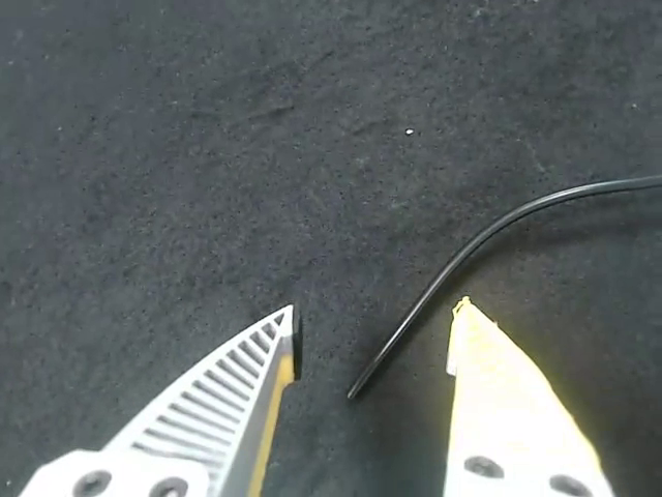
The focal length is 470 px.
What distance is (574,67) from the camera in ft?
0.502

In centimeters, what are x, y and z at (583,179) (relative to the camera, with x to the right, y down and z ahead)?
(8.1, -1.9, 14.4)

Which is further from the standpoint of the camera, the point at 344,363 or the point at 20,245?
the point at 20,245

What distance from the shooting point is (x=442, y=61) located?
16.1 cm

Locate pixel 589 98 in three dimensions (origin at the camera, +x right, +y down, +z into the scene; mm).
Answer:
(85, -45, 150)

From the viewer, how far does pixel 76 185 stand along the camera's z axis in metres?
0.174

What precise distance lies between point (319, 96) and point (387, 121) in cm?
2.6

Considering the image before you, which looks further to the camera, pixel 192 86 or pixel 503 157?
pixel 192 86

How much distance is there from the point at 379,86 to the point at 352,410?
107mm

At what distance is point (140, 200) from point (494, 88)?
0.127 meters

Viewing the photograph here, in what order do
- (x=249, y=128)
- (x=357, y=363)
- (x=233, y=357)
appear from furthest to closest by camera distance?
(x=249, y=128) → (x=357, y=363) → (x=233, y=357)

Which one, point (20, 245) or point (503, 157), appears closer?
point (503, 157)

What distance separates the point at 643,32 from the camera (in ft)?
0.498

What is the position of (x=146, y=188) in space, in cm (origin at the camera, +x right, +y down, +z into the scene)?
(-6.2, -1.9, 16.8)

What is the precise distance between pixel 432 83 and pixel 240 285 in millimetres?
94

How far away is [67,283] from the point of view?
165 millimetres

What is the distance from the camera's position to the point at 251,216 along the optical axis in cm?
15.9

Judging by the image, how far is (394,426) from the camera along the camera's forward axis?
0.449 ft

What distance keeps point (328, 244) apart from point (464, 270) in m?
0.043

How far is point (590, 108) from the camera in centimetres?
14.9

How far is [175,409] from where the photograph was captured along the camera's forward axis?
0.088 m

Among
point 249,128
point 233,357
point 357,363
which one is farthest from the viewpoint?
point 249,128

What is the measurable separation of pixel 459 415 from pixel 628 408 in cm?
7.3
